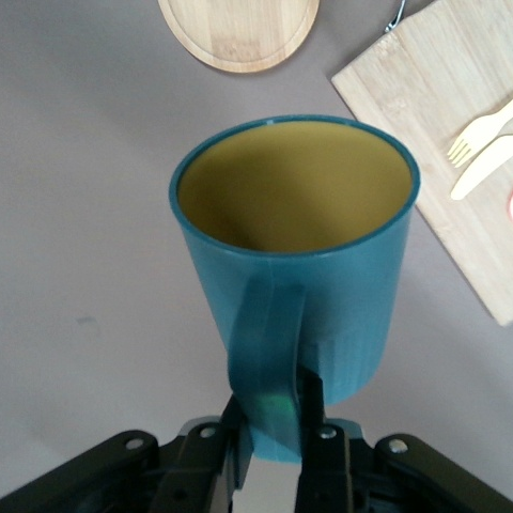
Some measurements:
Considering the gripper fingers open to 13 centimeters, is the cup narrow enough to fit between them?
A. Yes B. No
Answer:
A
The wooden cutting board at (238, 36) is the goal: which vertical direction on screen gets the cup there?
A. down B. up
Answer:
B
If a person carried the cup to the wooden cutting board at (238, 36), would they be moving it farther from the camera or closer to the camera?
A. farther B. closer
Answer:
A
